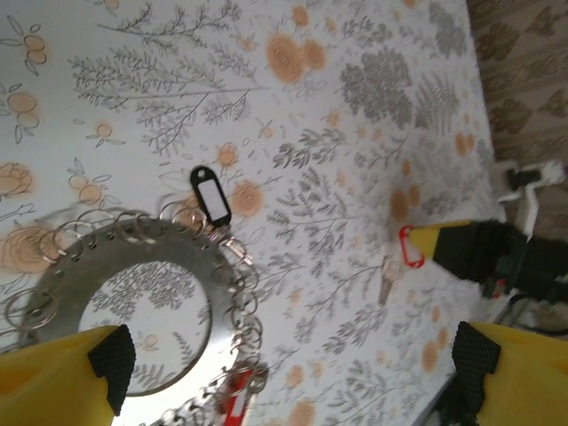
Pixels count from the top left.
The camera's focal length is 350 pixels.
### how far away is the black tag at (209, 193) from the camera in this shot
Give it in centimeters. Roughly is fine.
26 cm

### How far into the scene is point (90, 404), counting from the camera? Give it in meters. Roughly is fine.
0.08 m

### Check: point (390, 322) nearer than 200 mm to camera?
nope

